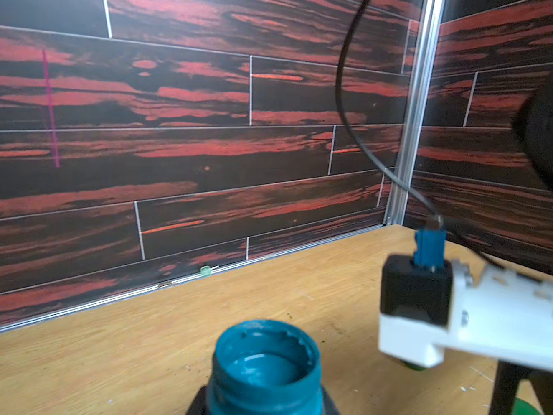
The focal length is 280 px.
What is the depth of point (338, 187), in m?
0.719
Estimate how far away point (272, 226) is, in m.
0.650
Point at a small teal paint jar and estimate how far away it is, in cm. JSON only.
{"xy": [244, 397], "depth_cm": 6.4}
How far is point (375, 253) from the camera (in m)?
0.651
